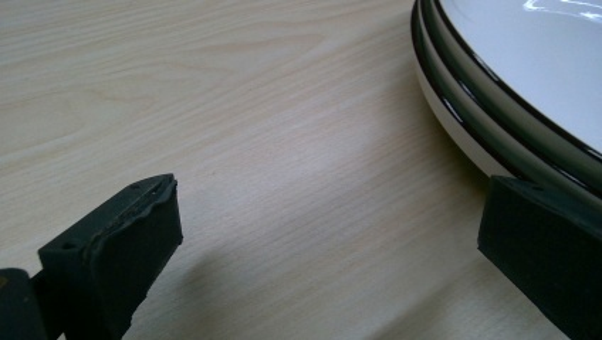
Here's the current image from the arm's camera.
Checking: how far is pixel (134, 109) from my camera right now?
5.6 in
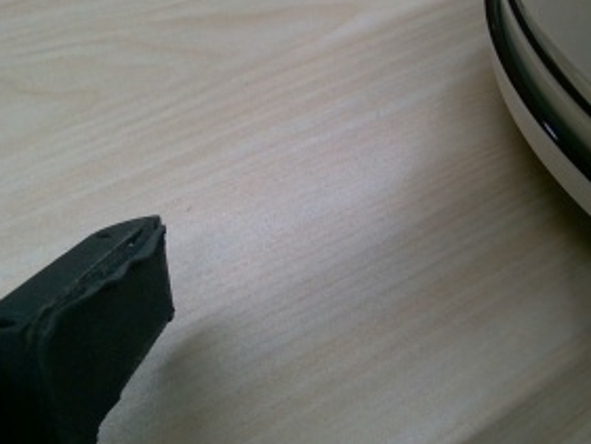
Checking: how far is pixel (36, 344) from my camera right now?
2.4 in
